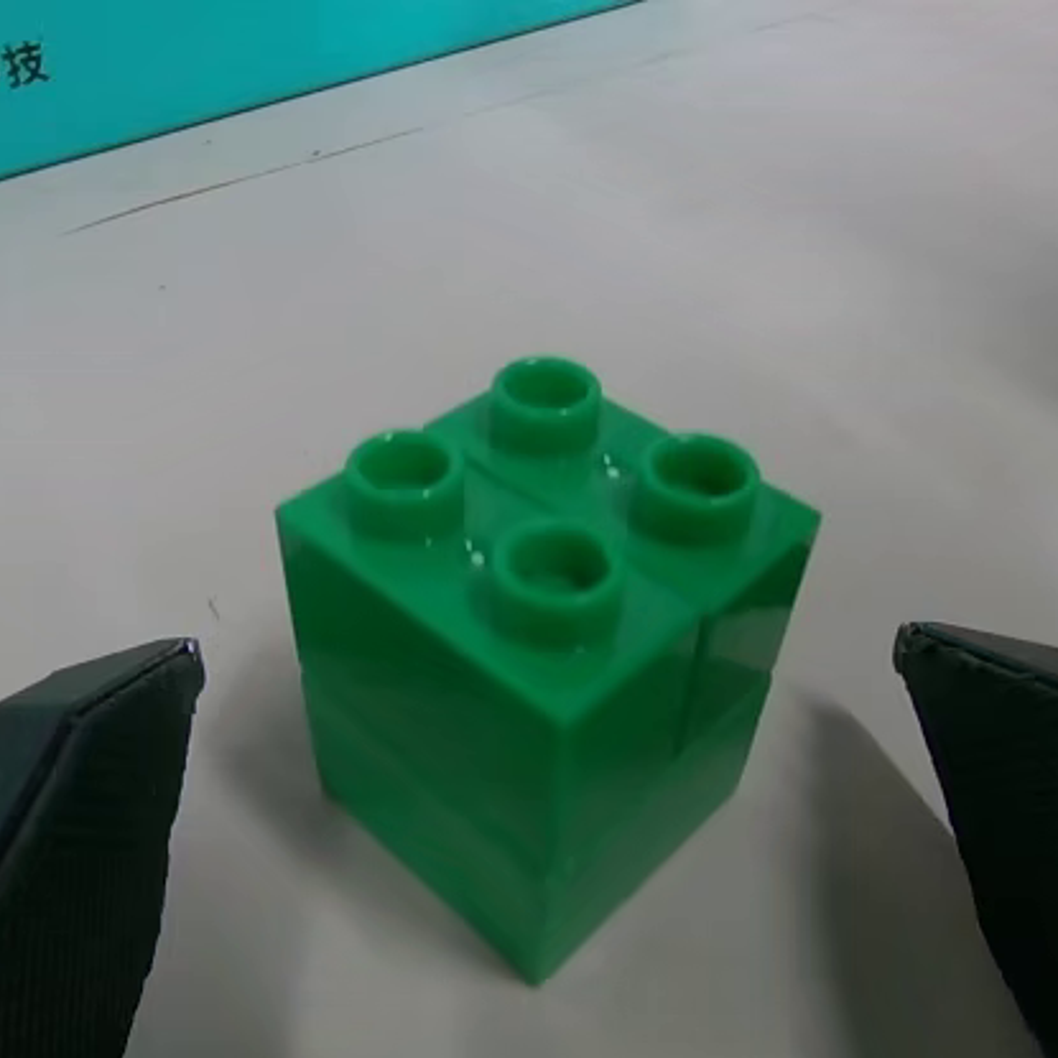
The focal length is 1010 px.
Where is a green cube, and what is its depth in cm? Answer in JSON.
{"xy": [541, 664], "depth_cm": 6.5}
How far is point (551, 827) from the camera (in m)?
0.069
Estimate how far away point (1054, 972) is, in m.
0.074
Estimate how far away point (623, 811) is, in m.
0.075
